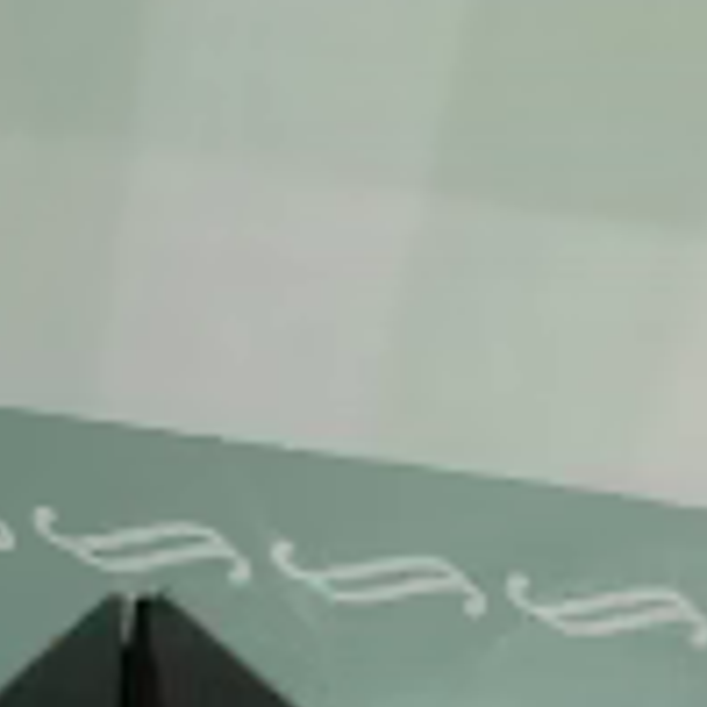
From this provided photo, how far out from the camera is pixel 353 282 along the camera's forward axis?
0.795 ft

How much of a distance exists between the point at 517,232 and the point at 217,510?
0.062 m

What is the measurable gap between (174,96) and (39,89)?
1.9cm

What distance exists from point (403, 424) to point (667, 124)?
5.8cm

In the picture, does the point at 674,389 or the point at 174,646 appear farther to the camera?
the point at 674,389

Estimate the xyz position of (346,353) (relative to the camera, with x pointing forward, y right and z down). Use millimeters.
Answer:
(247, -1, 0)

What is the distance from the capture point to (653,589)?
0.881 feet

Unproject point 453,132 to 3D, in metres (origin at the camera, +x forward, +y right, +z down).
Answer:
(0.235, 0.014, -0.031)

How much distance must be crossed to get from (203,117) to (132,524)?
2.61 inches

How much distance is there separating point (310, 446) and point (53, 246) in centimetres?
5.1

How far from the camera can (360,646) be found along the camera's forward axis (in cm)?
26.6

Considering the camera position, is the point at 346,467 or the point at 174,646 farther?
the point at 346,467

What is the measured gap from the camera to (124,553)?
0.256 m

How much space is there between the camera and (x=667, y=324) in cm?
25.2

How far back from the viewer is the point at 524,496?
26.0 centimetres

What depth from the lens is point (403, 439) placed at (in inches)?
9.99

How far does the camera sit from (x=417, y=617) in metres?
0.265

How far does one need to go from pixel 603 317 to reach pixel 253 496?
0.193 ft

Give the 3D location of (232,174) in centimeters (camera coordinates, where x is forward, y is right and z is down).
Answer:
(23.3, -1.7, -2.6)

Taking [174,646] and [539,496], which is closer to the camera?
[174,646]

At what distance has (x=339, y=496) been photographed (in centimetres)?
25.6
